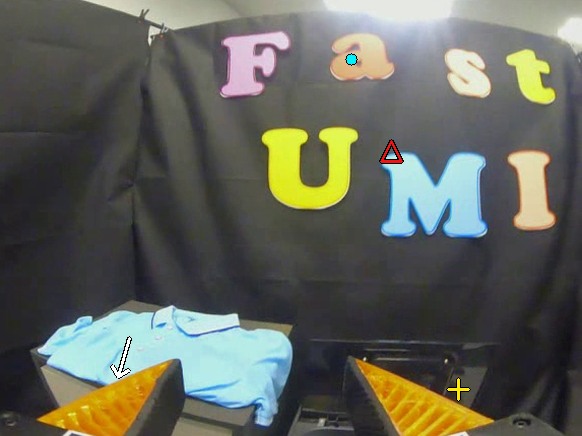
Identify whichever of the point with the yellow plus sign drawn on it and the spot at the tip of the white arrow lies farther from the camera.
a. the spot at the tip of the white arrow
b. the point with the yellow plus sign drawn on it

b

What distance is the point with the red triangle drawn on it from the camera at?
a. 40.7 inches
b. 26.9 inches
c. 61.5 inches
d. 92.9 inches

a

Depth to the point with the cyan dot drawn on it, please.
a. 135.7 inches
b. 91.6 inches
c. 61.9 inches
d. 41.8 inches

d

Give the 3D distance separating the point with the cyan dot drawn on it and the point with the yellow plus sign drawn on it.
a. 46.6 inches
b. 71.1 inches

a

